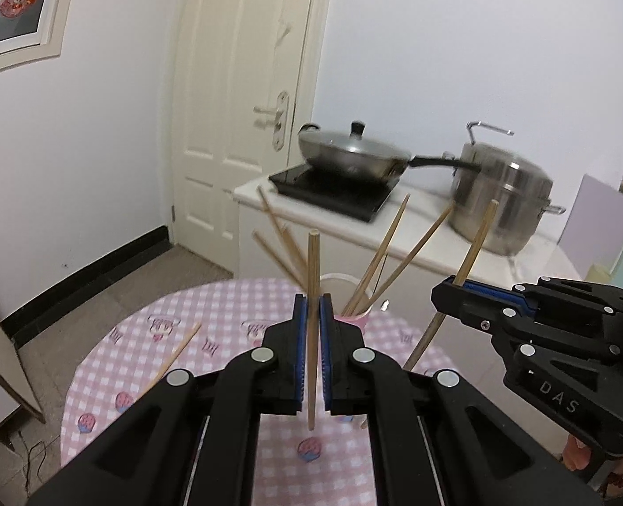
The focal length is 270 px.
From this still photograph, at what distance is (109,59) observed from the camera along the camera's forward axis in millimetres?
825

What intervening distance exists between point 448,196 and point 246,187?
0.699 metres

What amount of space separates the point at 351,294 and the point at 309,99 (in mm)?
862

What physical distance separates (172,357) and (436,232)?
61.7 centimetres

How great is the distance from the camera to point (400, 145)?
875 mm

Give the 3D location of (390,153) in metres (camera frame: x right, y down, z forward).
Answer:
(0.224, -0.279, 0.716)

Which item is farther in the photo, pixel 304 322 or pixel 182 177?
pixel 182 177

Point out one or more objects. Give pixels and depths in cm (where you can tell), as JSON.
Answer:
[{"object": "steel pot", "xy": [501, 200]}, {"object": "black induction cooker", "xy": [329, 189], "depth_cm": 65.2}, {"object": "white door", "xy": [245, 95], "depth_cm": 104.2}, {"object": "pink cup", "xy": [362, 317], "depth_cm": 30.3}, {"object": "lidded wok", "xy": [355, 152], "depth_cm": 58.5}, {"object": "pink checked tablecloth", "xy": [104, 386], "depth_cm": 25.0}]

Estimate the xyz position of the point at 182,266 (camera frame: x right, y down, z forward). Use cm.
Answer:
(-80.3, 9.4, 156.5)

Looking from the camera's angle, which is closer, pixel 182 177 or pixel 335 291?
pixel 335 291

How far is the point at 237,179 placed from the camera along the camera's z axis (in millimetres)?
1269

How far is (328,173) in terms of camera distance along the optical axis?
2.245ft

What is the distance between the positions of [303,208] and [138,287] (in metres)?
1.242

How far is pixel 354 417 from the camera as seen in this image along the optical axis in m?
0.295

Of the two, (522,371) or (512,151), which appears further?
(512,151)

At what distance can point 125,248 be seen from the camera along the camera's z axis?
1440 millimetres

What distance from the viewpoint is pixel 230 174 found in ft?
4.194

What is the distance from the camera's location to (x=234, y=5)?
33.06 inches
